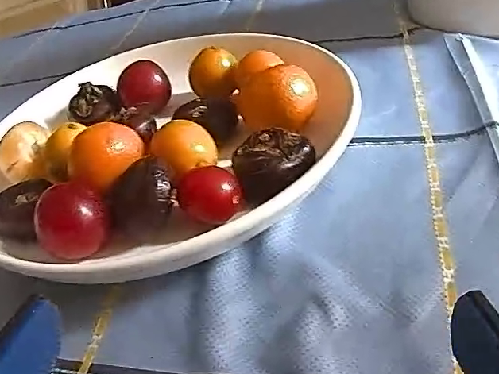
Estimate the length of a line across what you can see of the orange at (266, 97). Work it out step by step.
Physical size: about 4.6 cm
Edges: (238, 96), (317, 99)
Apparent size = sqrt((317 - 238)^2 + (99 - 96)^2) = 79 px
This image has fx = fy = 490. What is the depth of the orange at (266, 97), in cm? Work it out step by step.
Distance = focal length * physical size / apparent size = 490 * 4.6 / 79 = 28.5 cm
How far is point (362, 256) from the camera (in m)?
0.22
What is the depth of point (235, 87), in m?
0.33
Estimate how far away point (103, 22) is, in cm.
61.6
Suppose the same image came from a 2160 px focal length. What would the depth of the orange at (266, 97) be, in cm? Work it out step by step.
Distance = focal length * physical size / apparent size = 2160 * 4.6 / 79 = 125.8 cm
